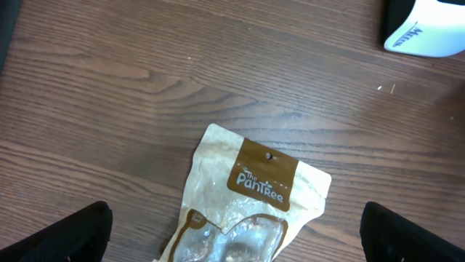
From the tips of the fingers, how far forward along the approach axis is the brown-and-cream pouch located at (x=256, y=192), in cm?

12.3

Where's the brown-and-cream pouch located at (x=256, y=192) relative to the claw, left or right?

right

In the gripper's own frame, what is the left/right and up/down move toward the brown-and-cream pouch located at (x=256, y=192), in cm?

2.4 to the right, 9.3 down

